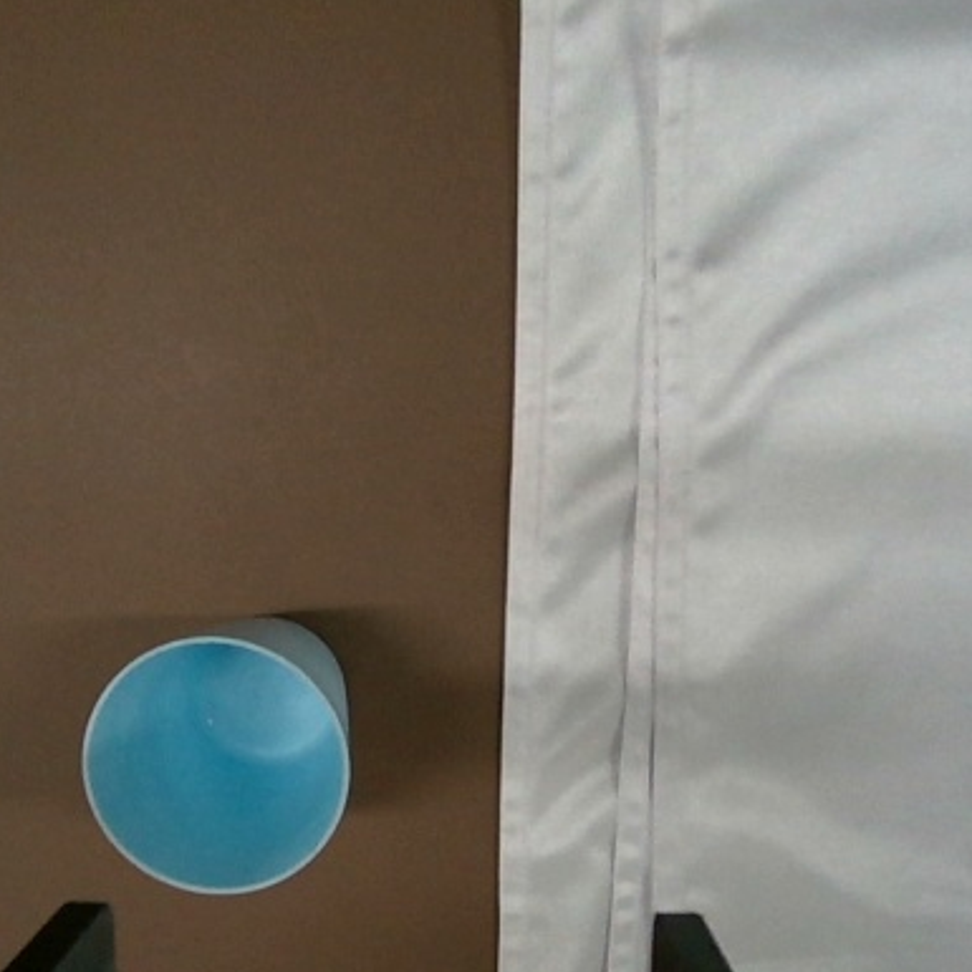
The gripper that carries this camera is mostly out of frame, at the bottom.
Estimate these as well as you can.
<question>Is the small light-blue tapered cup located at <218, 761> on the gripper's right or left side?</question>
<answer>left</answer>
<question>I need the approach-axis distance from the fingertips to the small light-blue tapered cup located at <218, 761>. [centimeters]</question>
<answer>about 18.7 cm</answer>
